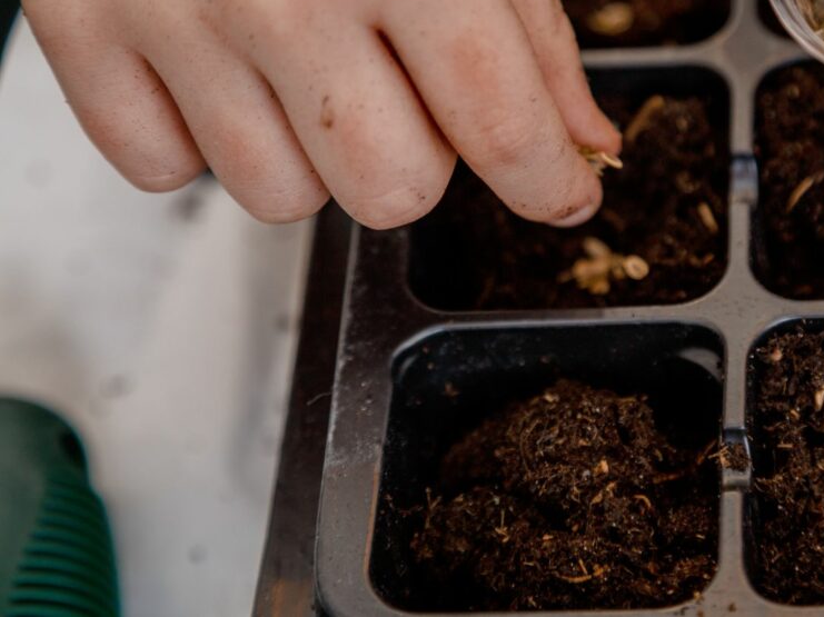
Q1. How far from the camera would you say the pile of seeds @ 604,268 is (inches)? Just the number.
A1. 9.3

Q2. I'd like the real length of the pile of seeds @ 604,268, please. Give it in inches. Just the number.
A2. 0.5

